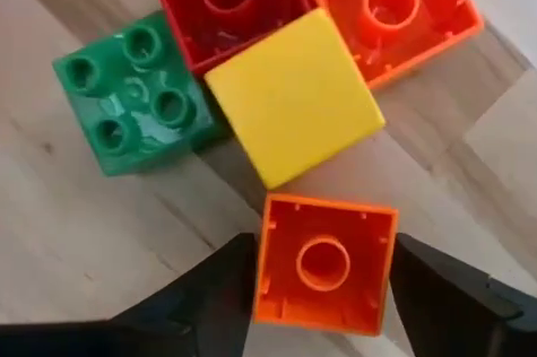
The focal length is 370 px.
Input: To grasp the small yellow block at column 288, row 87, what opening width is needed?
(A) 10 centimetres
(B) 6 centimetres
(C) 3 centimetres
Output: C
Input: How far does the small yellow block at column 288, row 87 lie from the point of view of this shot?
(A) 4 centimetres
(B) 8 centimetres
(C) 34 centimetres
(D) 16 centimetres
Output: B
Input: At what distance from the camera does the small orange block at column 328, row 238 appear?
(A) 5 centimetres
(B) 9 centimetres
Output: B
